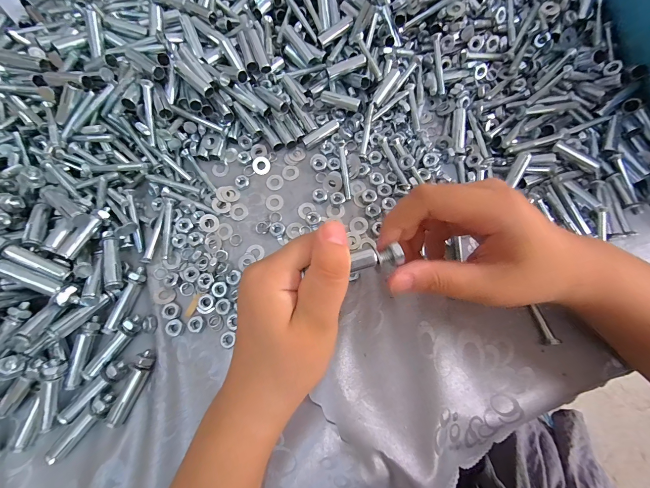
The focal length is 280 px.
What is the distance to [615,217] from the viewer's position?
24.8 cm

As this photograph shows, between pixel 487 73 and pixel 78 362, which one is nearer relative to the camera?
pixel 78 362

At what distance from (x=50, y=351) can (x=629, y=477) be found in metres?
1.421

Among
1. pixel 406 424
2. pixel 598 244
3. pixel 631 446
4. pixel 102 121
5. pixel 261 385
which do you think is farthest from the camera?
pixel 631 446

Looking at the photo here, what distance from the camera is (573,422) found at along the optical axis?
1.144 feet

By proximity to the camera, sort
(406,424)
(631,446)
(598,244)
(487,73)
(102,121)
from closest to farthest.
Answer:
(598,244), (406,424), (102,121), (487,73), (631,446)

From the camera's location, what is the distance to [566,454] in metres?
0.330

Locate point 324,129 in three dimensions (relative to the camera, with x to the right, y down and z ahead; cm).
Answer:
(-0.1, -11.1, 27.7)

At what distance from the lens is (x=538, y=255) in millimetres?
148

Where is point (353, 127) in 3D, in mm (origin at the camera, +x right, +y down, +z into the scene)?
(28, -114, 281)

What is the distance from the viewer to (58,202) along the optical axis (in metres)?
0.224

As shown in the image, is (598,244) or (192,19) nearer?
(598,244)

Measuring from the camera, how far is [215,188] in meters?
0.265

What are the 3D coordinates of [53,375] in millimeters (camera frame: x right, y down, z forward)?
(-197, 96, 207)

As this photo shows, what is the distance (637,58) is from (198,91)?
0.393 meters

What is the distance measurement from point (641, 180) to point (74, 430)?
507 millimetres

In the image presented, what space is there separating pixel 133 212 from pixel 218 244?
79 mm

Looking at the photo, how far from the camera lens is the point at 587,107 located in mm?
271

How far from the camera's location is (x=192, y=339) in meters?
0.233

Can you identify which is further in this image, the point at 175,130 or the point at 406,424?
the point at 175,130

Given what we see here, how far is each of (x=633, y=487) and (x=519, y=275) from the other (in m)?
1.269

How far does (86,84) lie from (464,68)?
0.353 m

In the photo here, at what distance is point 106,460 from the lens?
20.9cm
